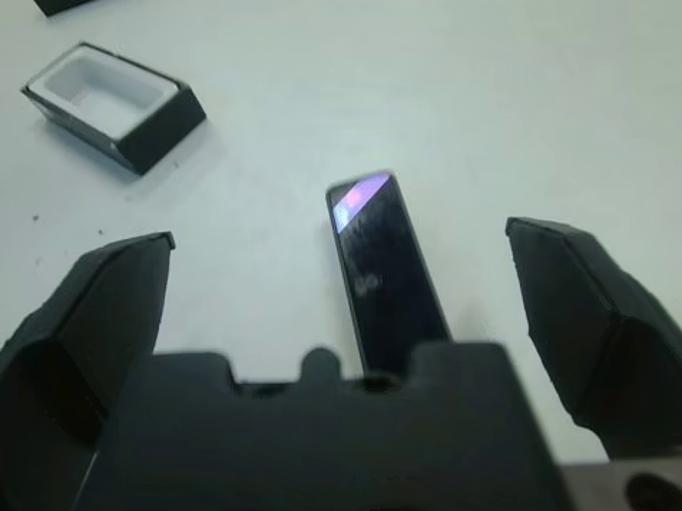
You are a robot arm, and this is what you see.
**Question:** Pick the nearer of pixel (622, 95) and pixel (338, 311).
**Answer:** pixel (338, 311)

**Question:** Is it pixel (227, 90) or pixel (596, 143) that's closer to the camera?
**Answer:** pixel (596, 143)

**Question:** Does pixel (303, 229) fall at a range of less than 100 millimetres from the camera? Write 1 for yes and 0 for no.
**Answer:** 0

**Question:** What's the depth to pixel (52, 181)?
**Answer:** about 225 millimetres

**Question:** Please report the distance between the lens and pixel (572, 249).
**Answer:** about 89 millimetres

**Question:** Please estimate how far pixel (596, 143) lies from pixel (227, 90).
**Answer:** about 185 millimetres

